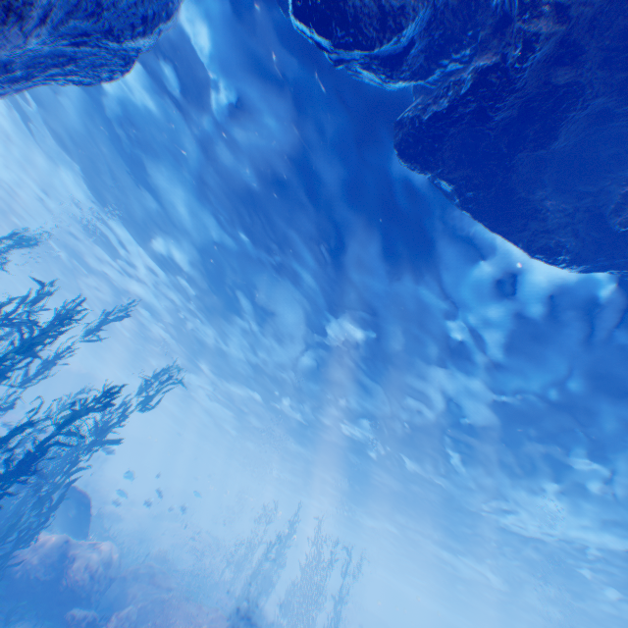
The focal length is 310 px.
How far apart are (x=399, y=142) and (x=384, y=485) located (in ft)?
84.9

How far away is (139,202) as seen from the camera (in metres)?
14.9

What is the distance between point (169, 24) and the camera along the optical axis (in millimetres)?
5094

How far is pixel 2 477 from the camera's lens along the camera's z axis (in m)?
7.02

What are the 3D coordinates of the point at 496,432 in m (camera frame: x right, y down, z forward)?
(8.01, 5.20, 13.81)

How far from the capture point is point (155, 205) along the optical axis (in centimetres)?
1446

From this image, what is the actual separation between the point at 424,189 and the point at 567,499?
1624 centimetres

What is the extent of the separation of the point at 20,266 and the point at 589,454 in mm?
47703

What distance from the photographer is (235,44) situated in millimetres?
8102

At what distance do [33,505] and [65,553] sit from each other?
3.42 m

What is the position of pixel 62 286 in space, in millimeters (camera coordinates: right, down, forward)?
(-24498, -2722, 30562)

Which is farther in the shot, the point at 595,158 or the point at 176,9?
the point at 595,158

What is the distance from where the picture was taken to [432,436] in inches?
653

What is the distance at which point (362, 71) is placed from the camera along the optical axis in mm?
5684

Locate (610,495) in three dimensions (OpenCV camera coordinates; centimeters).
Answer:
(1229, 750, 1300)

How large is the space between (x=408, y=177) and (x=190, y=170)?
8.22 m

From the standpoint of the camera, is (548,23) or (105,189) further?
(105,189)

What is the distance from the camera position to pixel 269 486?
171ft

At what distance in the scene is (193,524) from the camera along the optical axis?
31.9 meters

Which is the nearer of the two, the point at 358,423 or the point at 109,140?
the point at 109,140

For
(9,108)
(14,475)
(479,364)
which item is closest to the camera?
(14,475)

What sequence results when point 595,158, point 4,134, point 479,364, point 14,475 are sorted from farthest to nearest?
point 4,134 > point 479,364 > point 14,475 > point 595,158

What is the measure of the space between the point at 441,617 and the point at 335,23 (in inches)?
3440
